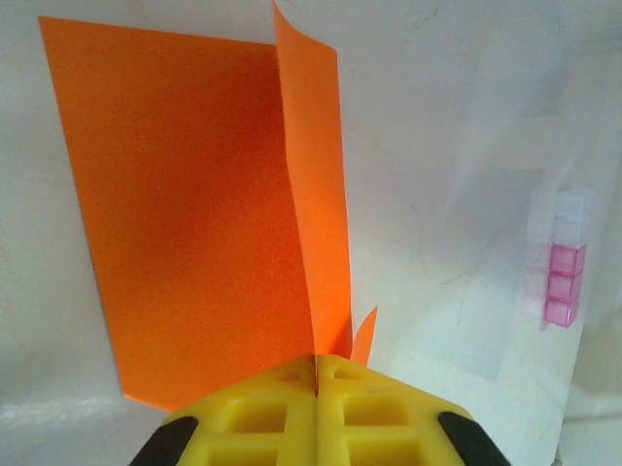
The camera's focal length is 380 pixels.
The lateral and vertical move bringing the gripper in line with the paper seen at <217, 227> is 3.1 cm left and 2.2 cm up.
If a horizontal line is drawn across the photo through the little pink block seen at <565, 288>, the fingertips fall below it.
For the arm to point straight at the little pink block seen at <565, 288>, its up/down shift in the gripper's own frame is 14.9 cm down.
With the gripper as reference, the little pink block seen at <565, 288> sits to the right.
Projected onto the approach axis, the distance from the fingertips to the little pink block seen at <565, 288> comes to 25.9 cm.
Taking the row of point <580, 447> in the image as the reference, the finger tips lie above it.
